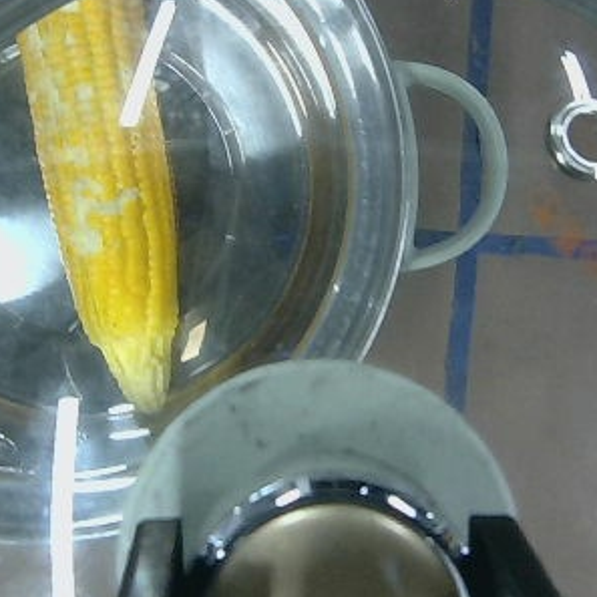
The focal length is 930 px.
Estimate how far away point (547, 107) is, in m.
0.439
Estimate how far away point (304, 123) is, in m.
0.336
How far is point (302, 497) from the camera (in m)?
0.139
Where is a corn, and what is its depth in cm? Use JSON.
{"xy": [105, 171], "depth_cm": 34.7}
